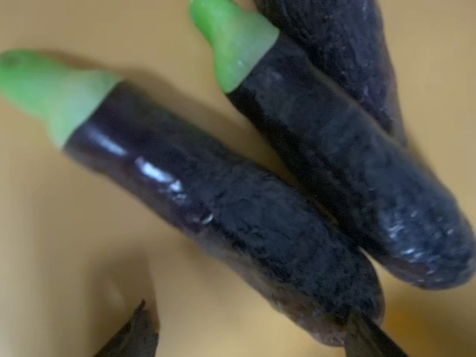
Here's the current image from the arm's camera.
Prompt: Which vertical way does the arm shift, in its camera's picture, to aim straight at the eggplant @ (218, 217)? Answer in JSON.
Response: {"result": "up"}

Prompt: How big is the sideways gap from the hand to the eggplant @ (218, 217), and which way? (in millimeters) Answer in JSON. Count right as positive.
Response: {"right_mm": -10}

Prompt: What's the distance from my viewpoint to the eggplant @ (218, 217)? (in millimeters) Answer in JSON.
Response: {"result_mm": 77}

